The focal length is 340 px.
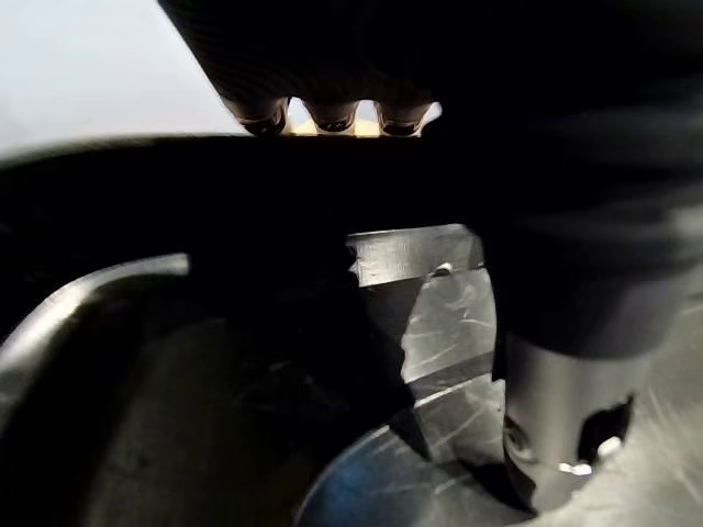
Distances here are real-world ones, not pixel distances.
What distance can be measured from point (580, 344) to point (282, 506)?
0.372ft

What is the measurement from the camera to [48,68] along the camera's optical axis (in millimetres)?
170

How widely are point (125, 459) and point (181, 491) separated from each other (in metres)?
0.023

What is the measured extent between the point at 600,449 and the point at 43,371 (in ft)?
0.559

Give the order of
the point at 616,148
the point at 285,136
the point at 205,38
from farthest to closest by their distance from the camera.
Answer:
1. the point at 285,136
2. the point at 205,38
3. the point at 616,148

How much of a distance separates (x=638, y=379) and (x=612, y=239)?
35mm

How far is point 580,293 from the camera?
5.8 centimetres

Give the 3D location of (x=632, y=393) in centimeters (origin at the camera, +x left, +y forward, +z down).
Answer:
(-5.6, 7.0, 2.2)

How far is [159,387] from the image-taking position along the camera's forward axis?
0.429 feet

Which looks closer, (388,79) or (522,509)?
(388,79)

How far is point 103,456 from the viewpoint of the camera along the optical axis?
0.122 m

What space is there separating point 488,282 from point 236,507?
131mm

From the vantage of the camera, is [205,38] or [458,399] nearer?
[205,38]

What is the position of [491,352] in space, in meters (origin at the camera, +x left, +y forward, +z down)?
(-0.055, 0.143, 0.029)

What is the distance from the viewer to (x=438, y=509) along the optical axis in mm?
123

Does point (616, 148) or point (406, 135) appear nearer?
point (616, 148)

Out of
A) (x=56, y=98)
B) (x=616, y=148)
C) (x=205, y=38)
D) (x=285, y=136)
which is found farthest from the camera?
(x=56, y=98)

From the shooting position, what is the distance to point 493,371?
0.092 metres

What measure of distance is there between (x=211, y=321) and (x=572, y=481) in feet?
0.426

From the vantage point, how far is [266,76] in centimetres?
7.4

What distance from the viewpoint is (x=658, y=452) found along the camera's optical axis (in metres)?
0.141

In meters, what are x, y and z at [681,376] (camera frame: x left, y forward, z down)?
(-0.140, 0.149, 0.040)

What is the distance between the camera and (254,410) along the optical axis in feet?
0.433
